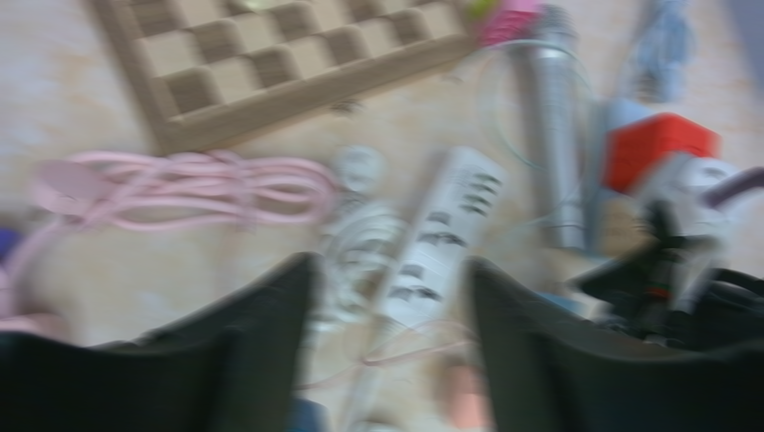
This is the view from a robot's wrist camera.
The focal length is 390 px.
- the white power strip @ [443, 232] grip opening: 5.3cm
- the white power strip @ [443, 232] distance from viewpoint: 31.9cm
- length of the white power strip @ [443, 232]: 15.8cm
